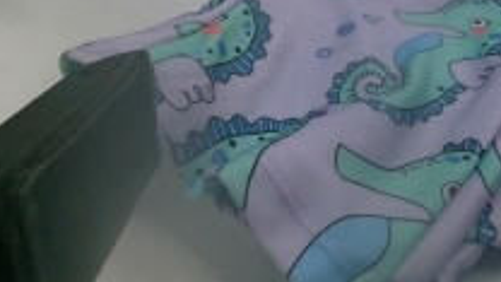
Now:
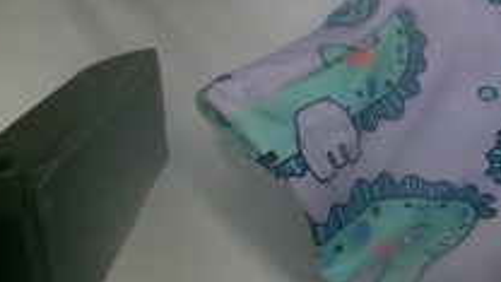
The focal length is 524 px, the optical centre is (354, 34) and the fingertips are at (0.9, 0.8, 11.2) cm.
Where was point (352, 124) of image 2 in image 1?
[205, 73]
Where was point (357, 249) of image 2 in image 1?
[215, 169]
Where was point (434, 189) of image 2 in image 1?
[284, 125]
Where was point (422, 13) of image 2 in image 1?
out of view
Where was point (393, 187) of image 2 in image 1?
[247, 127]
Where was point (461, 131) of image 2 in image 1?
[304, 82]
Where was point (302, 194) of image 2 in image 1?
[160, 118]
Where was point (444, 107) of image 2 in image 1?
[288, 66]
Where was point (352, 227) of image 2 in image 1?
[211, 153]
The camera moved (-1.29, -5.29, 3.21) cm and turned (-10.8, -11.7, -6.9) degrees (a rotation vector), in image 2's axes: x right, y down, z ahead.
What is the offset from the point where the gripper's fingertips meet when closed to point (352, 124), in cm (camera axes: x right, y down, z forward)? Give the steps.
Match in image 1: (205, 73)
Lens distortion: small
Corrected for the turn = (205, 73) rotated by (10.8, 11.7, 6.9) degrees = (318, -37)
Parallax in y = -37 - 124 = -161 px
Pixels from centre = -37 - 34 = -71 px
Depth = (focal length * move down - pixels from centre * move ahead) / parallax = (524 * (-5.29) - (-71) * 3.21) / (-161) = (-2771.96 - (-227.91)) / (-161) = -2544.05 / (-161) = 15.8 cm
Right of the camera = (x - centre x) * depth / focal length = (352 - 354) * 15.8 / 524 = -0.1 cm
Down from the camera = (y - centre y) * depth / focal length = (124 - 34) * 15.8 / 524 = 2.7 cm
From the fingertips = (right, down, depth) - fingertips = (-0.1, 2.7, 15.8) - (0.9, 0.8, 11.2) = (-1.0, 1.9, 4.6) cm
Is that point where the fingertips would close? no
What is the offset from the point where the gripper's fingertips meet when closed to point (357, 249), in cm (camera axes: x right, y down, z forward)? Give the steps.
Match in image 1: (215, 169)
Lens distortion: small
Corrected for the turn = (215, 169) rotated by (10.8, 11.7, 6.9) degrees = (319, 54)
Parallax in y = 54 - 249 = -195 px
Pixels from centre = 54 - 34 = 20 px
Depth = (focal length * move down - pixels from centre * move ahead) / parallax = (524 * (-5.29) - 20 * 3.21) / (-195) = (-2771.96 - 64.2) / (-195) = -2836.16 / (-195) = 14.5 cm
Right of the camera = (x - centre x) * depth / focal length = (357 - 354) * 14.5 / 524 = 0.1 cm
Down from the camera = (y - centre y) * depth / focal length = (249 - 34) * 14.5 / 524 = 5.9 cm
From the fingertips = (right, down, depth) - fingertips = (0.1, 5.9, 14.5) - (0.9, 0.8, 11.2) = (-0.8, 5.1, 3.3) cm
Is that point where the fingertips would close? no
